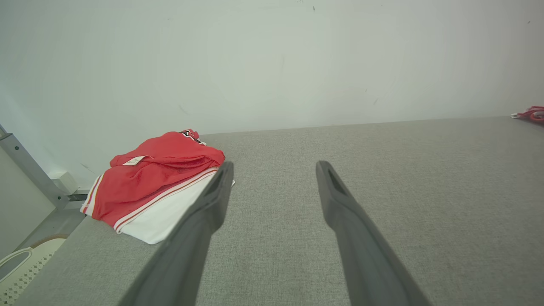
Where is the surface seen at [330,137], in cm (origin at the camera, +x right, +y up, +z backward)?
(12.1, 5.2, -42.9)

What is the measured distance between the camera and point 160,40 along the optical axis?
0.535m

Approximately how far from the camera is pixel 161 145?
0.375 metres

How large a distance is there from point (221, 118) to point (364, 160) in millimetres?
463

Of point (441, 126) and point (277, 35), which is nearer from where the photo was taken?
point (441, 126)

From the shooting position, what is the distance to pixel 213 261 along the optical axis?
234mm

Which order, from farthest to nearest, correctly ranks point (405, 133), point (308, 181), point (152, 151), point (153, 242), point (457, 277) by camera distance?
point (405, 133)
point (152, 151)
point (308, 181)
point (153, 242)
point (457, 277)

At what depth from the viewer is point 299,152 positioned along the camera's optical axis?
0.388 metres

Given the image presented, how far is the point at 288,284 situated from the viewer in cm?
20.8

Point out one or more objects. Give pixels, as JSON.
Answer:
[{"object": "white perforated basket", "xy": [16, 266]}, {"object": "grey metal post", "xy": [29, 174]}]

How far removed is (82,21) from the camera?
508 mm

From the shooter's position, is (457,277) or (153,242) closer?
(457,277)

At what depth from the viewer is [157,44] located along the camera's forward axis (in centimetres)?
54.1

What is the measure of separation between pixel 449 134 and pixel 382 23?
325 mm

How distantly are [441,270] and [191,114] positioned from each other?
2.206 ft

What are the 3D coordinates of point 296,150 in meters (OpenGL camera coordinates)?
(0.046, 0.021, -0.395)

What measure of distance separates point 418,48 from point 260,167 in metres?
0.543

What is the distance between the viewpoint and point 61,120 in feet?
2.183
